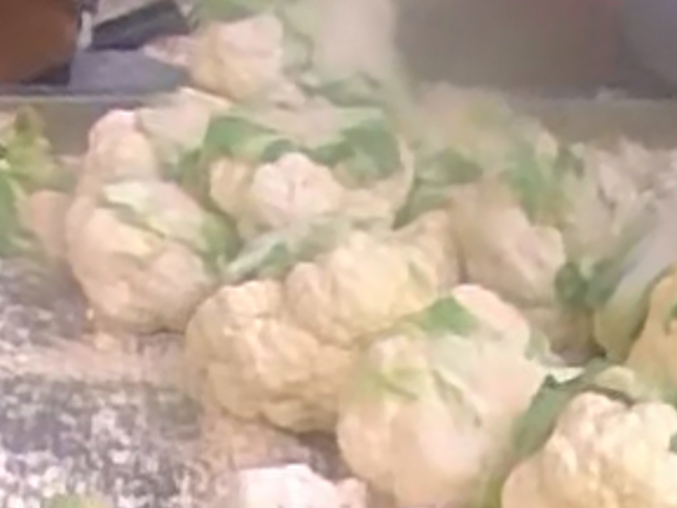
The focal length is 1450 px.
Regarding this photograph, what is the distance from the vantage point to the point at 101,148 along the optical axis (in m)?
1.090

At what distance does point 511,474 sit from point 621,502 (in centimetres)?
7.5

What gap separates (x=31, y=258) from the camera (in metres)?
1.123

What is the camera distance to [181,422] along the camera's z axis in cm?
88.3

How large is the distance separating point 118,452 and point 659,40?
60.4cm

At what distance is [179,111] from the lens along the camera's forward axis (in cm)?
110.6

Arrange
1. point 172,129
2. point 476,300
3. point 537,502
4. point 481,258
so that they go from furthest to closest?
point 172,129 > point 481,258 > point 476,300 > point 537,502

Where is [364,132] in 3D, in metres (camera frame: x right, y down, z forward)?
(0.017, -0.081, 0.976)

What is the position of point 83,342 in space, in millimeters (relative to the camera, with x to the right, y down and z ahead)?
(-173, 60, 979)

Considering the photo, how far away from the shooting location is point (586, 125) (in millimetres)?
1269

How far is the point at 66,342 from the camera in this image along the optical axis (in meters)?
0.978

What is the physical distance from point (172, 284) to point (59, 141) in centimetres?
37.7

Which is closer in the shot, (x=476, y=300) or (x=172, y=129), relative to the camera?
(x=476, y=300)

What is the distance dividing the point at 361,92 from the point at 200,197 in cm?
14.5

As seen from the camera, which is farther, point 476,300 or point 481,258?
point 481,258

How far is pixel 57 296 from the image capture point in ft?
3.464

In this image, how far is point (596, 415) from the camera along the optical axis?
628 mm

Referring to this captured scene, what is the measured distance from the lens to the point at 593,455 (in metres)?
0.604

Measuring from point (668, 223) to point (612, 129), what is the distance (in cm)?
36.6

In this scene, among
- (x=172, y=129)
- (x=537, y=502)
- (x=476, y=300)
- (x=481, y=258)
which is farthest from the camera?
(x=172, y=129)

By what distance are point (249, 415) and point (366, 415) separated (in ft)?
0.480

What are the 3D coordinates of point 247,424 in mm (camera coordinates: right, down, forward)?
(-55, 103, 871)
